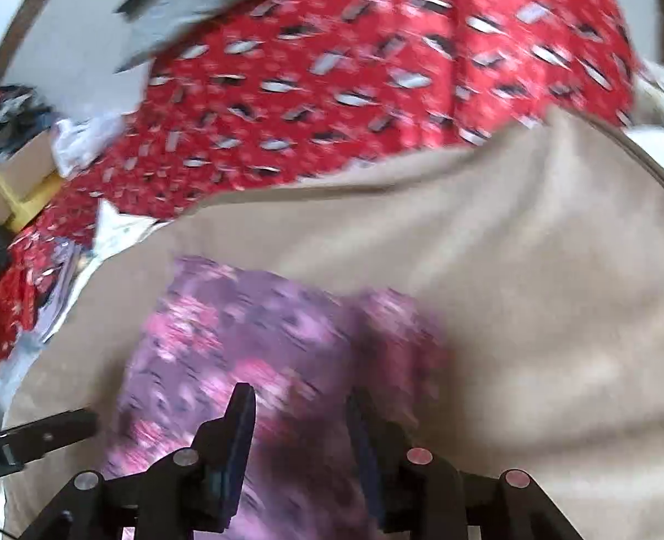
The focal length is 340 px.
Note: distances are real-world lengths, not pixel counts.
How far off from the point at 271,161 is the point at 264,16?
0.243m

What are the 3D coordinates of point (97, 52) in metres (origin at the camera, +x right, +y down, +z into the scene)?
(-0.584, -0.602, 0.595)

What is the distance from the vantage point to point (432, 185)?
0.945 feet

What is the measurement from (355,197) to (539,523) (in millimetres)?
321

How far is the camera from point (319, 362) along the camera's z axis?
0.181 m

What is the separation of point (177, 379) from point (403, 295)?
163 millimetres

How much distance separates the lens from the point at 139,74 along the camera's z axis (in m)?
0.627

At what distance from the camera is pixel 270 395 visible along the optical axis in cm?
17.6

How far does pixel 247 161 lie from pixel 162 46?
0.246 meters

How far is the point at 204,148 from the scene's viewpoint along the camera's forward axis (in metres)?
0.531

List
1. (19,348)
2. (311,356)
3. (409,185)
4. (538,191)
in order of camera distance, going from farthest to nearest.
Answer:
(19,348) → (409,185) → (538,191) → (311,356)

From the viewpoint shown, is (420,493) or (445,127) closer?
(420,493)

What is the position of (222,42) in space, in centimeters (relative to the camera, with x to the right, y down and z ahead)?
(-14.5, -33.6, 39.3)

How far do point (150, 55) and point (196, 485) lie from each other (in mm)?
563

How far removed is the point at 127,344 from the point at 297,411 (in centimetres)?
27.9

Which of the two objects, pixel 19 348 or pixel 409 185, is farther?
pixel 19 348

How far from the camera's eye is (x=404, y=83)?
0.402 metres

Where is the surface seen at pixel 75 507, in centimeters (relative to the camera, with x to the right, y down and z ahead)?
(-5.5, 5.1, 4.4)

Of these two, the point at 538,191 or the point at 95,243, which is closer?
the point at 538,191

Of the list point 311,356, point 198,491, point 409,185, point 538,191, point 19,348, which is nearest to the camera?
point 198,491

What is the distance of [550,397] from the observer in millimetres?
152

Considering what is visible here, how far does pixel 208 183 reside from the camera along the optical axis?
58.7 centimetres

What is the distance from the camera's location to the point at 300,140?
0.497m
